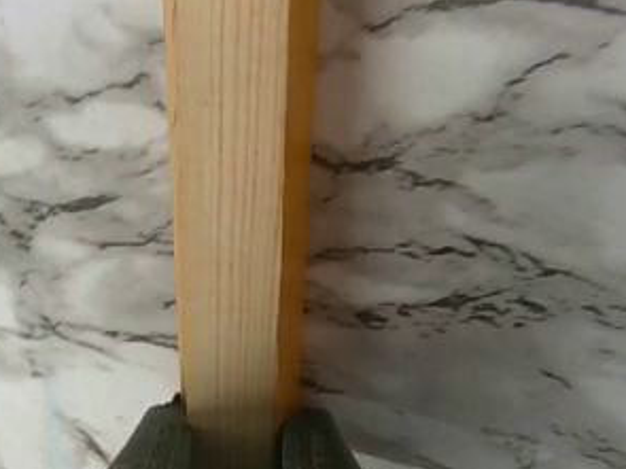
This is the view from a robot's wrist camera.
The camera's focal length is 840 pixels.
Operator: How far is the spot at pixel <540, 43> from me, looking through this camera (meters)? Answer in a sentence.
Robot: From the viewpoint of this photo, the spot at pixel <540, 43> is 0.108 meters away.
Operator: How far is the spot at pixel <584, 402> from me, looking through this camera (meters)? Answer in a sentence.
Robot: From the viewpoint of this photo, the spot at pixel <584, 402> is 0.126 meters away.
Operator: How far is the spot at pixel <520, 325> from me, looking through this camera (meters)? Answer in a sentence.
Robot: From the viewpoint of this photo, the spot at pixel <520, 325> is 0.125 meters away.
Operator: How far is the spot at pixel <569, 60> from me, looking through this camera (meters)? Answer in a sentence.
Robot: From the viewpoint of this photo, the spot at pixel <569, 60> is 0.108 meters away.
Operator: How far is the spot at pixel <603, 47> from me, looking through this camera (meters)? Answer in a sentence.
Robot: From the viewpoint of this photo, the spot at pixel <603, 47> is 0.106 meters away.
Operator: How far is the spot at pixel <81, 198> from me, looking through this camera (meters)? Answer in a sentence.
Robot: From the viewpoint of this photo, the spot at pixel <81, 198> is 0.146 meters away.
